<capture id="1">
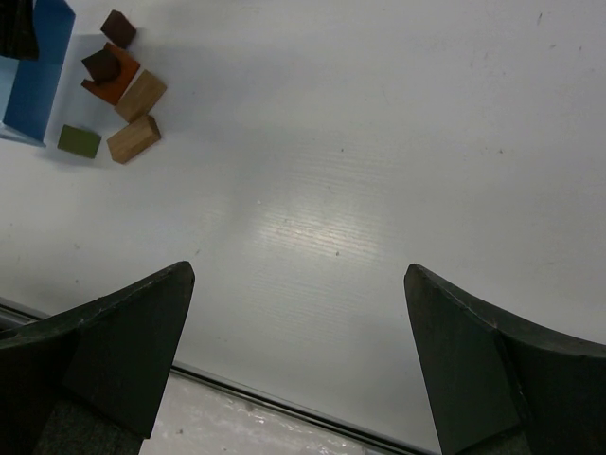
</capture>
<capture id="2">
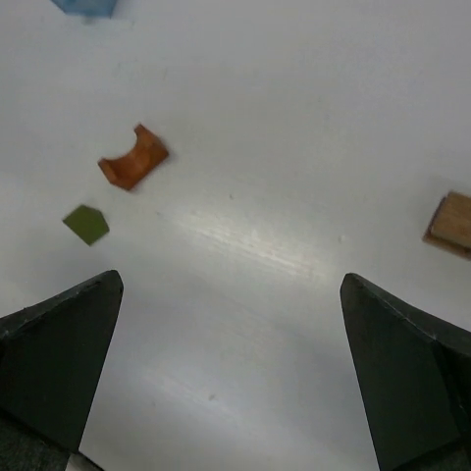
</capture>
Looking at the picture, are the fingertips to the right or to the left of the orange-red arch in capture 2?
right
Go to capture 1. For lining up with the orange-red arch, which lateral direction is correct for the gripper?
left
